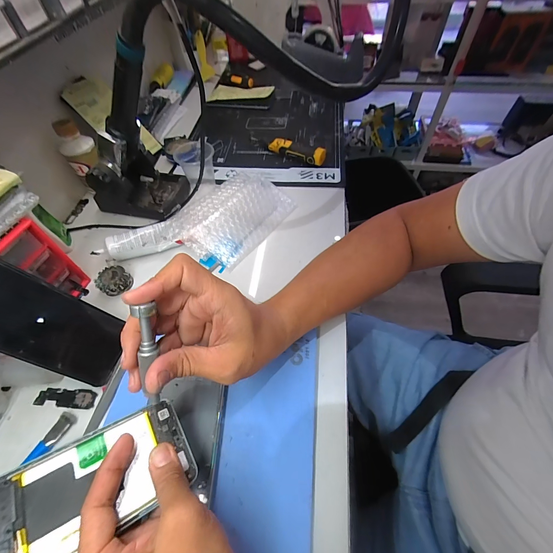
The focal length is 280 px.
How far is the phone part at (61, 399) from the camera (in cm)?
32.3
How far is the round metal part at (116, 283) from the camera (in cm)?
40.1
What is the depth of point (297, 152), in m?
0.534
